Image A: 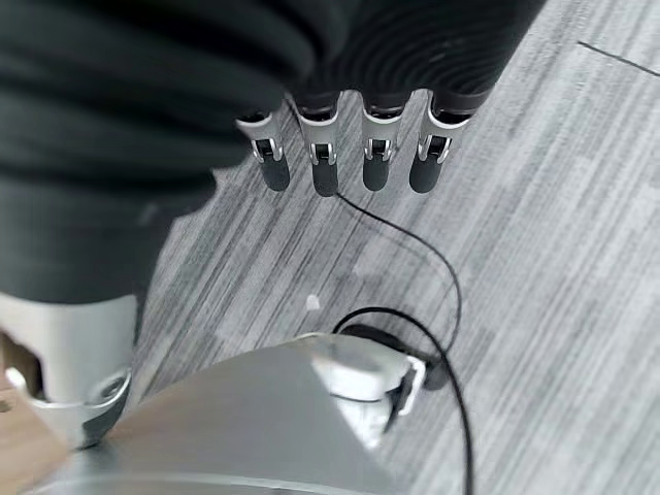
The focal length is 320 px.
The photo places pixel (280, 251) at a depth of 58 cm.
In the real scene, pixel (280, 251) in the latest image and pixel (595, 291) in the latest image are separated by 51 cm, point to point.
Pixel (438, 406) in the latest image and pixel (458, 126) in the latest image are 50 cm apart.
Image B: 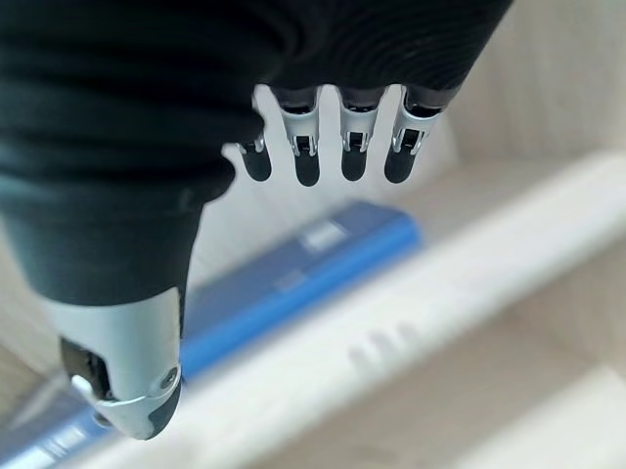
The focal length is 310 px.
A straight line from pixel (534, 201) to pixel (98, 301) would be 37 cm long.
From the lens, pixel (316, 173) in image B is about 17 cm away.
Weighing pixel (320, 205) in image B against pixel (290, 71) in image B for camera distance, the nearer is pixel (290, 71) in image B.
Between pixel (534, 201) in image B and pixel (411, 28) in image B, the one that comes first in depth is pixel (411, 28) in image B.
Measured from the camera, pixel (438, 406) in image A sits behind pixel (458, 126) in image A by 39 cm.
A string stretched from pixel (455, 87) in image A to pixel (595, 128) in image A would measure 64 cm.
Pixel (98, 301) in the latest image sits 7 cm from the camera.
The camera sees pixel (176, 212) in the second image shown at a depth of 6 cm.
